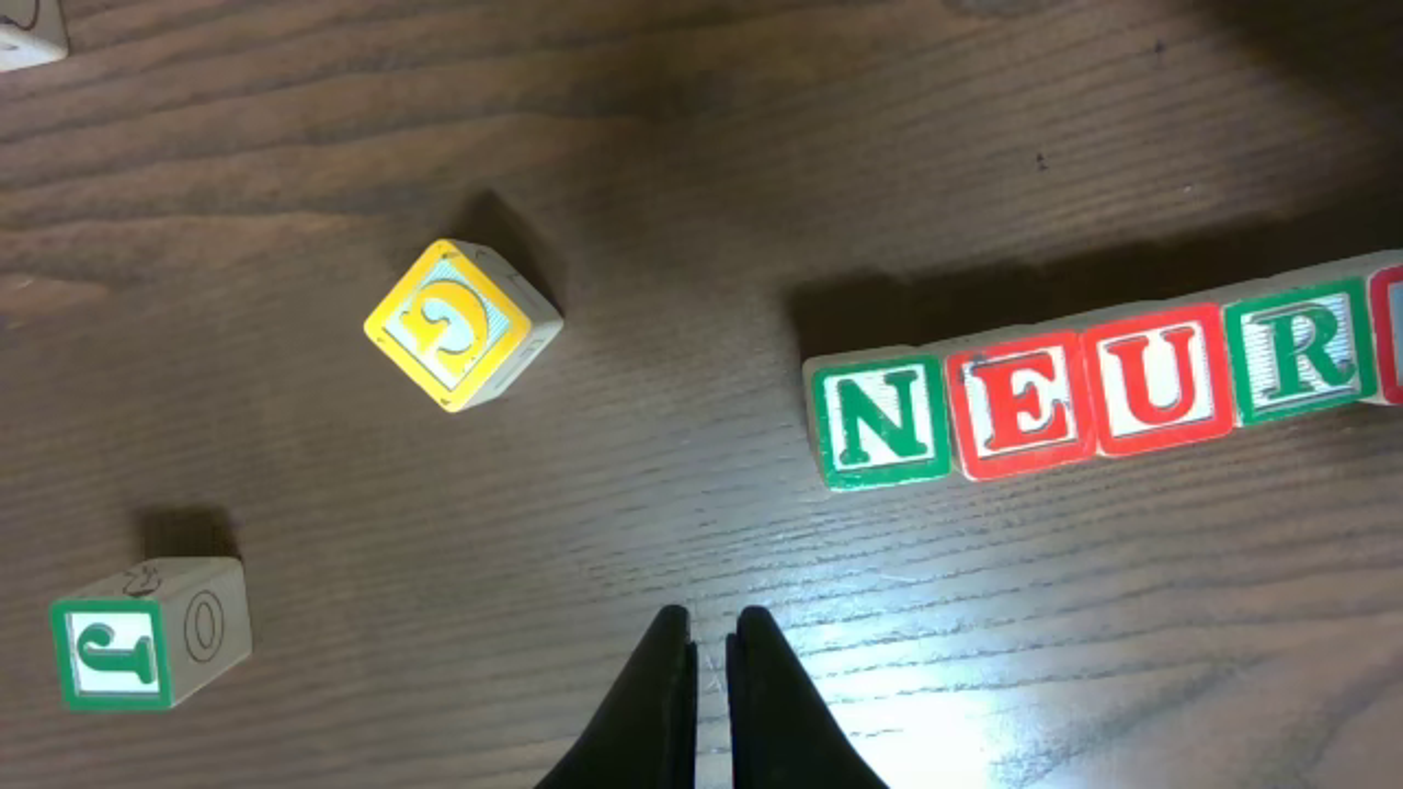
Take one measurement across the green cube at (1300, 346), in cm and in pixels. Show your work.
True size ≈ 2.6 cm
Edge pixels: (1289, 292), (1313, 410)
Size in pixels = √((1313 − 1289)² + (410 − 292)²) = 120 px
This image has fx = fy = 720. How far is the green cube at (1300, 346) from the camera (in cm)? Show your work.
Depth = focal length × true size ÷ size in pixels = 720 × 2.6 ÷ 120 = 15.6 cm
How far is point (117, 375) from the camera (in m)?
0.203
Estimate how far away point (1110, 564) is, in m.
0.192
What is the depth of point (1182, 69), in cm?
17.5
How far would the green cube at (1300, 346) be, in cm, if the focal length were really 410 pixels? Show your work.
Depth = focal length × true size ÷ size in pixels = 410 × 2.6 ÷ 120 = 8.9 cm
